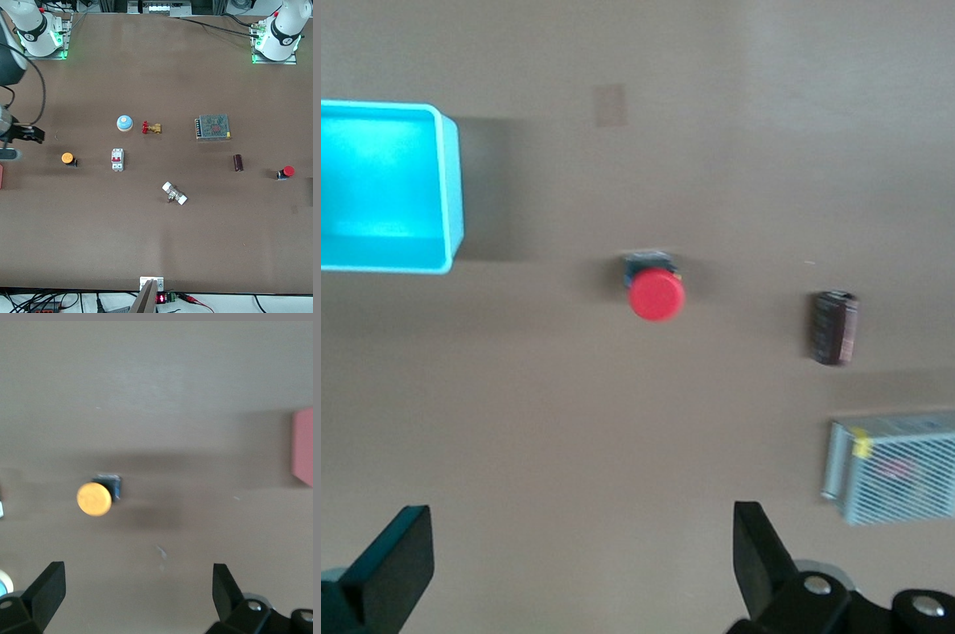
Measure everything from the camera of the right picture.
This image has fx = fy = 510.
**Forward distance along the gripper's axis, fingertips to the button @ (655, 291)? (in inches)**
~7.9 inches

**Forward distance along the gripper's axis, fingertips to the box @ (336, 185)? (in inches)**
~9.6 inches

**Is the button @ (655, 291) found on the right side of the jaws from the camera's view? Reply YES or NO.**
YES

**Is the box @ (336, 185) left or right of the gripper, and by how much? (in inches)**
left 8.2 inches

